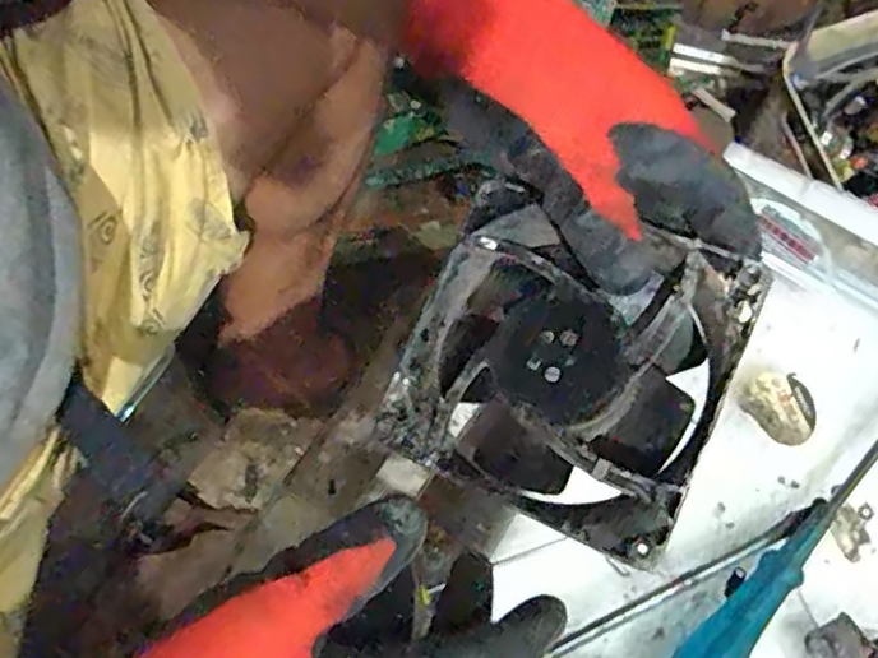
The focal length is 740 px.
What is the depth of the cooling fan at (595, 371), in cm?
29.2
